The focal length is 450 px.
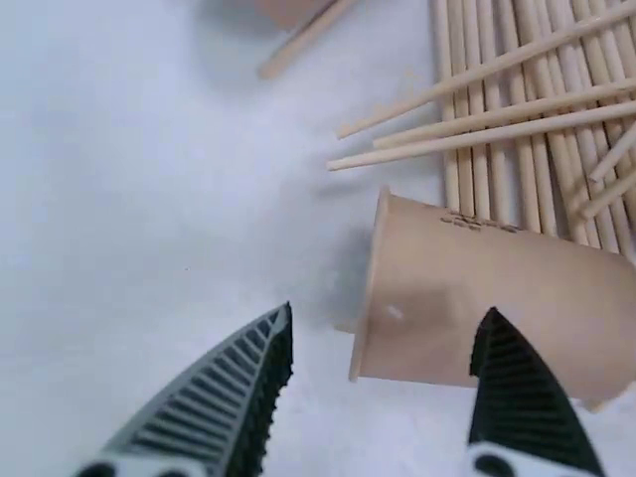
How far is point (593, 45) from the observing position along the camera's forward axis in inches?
6.67

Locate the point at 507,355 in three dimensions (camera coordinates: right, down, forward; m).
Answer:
(0.047, 0.029, 0.107)

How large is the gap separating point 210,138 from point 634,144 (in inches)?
6.69

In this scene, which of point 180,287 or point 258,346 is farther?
point 180,287

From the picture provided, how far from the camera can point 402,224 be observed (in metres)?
0.142

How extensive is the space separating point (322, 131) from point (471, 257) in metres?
0.089

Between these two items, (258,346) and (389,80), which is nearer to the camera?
(258,346)

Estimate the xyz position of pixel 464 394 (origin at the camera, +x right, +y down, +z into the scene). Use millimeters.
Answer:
(72, 74, 210)

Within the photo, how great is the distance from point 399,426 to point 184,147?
6.57 inches

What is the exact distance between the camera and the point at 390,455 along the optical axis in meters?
0.222

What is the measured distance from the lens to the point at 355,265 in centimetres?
20.7

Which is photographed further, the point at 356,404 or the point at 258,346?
the point at 356,404

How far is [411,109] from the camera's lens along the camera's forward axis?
0.612 feet

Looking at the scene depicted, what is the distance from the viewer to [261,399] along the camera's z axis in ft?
0.336

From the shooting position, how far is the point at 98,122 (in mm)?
212

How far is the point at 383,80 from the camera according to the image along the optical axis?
19.0 cm

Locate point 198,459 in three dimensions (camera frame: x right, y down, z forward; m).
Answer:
(-0.020, 0.040, 0.081)

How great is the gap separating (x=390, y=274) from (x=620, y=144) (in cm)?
10.4

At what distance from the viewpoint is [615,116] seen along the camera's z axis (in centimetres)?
16.8

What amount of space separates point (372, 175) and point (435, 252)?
0.217ft

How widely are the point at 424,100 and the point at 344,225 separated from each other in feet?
0.204
